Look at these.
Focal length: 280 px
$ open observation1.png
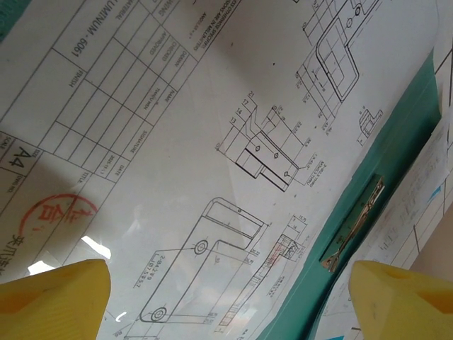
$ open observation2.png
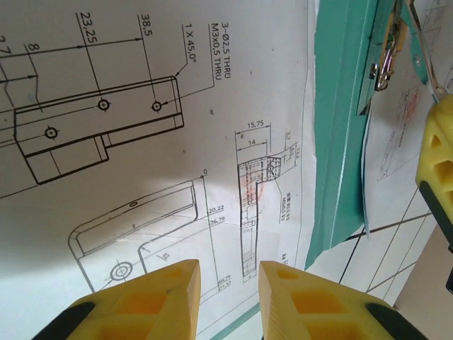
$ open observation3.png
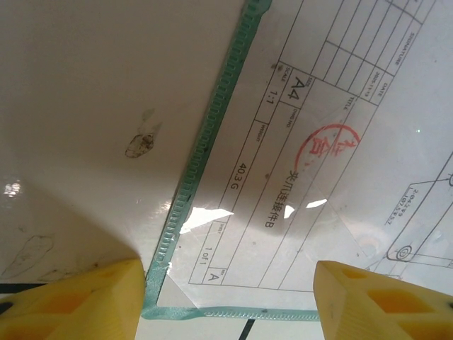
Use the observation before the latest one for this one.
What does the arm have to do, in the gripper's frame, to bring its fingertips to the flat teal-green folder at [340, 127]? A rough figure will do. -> right by 6 cm / up by 2 cm / forward by 9 cm
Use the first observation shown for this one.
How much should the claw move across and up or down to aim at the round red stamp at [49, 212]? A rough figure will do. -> left by 6 cm / up by 2 cm
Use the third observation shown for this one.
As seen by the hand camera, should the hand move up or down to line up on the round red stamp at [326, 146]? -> up
